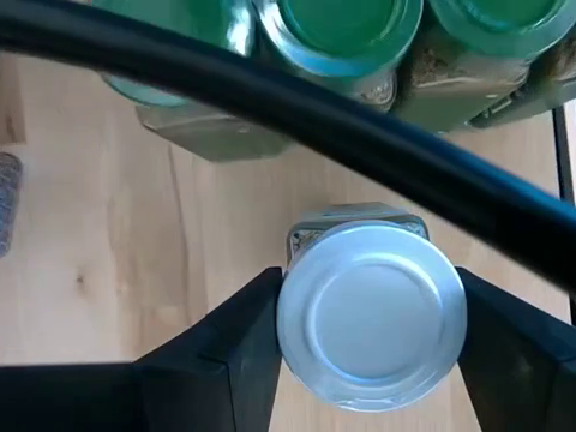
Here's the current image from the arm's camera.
In this image, the depth of the spot at pixel (328, 288) is roughly 3.2 inches.
Measured in 3D, the distance from the spot at pixel (328, 288) to the spot at pixel (159, 256) is 7.8 inches.
The picture puts the spot at pixel (419, 73) at a depth of 4.8 inches.
Between the spot at pixel (179, 121) and the spot at pixel (503, 382), the one closer to the camera is the spot at pixel (503, 382).
Of the two, the spot at pixel (472, 36) and the spot at pixel (159, 256), the one nearest the camera is the spot at pixel (472, 36).
Measured point to point, the spot at pixel (179, 121) and the spot at pixel (472, 36) are 3.4 inches apart.
